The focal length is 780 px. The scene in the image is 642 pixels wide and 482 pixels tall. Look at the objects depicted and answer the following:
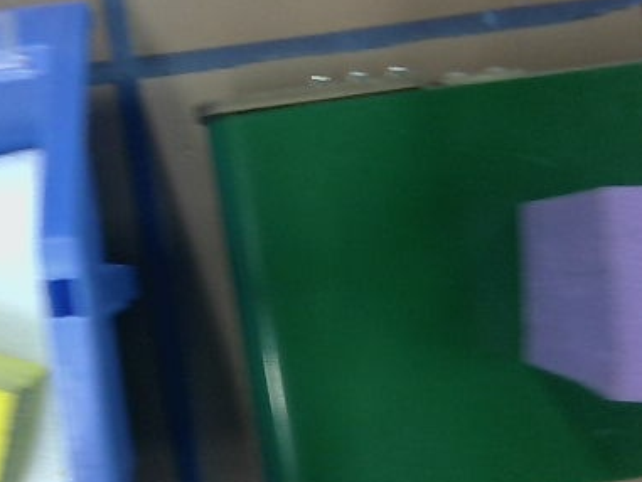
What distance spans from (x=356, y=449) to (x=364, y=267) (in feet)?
0.217

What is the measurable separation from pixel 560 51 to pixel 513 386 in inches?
6.17

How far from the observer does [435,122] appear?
0.287 metres

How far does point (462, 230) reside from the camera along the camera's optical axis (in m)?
0.289

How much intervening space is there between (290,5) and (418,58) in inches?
2.40

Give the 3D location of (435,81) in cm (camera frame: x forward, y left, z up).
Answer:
(35.2, -5.0, 7.0)

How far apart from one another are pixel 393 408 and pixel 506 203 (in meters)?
0.085

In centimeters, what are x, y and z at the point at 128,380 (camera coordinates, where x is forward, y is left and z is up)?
(33.0, 8.3, -6.0)

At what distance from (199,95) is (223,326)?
0.334 ft

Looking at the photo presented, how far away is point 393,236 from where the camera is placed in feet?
0.940

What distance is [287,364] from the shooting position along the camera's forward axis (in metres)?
0.283

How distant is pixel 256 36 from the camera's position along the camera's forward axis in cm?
34.5

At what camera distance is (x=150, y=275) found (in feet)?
1.092

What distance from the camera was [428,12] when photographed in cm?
35.2

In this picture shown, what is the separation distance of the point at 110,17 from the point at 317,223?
0.140 meters

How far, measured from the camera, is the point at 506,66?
1.167 ft

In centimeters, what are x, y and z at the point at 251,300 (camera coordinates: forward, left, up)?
(28.3, 2.5, -2.2)

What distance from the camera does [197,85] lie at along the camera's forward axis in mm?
339
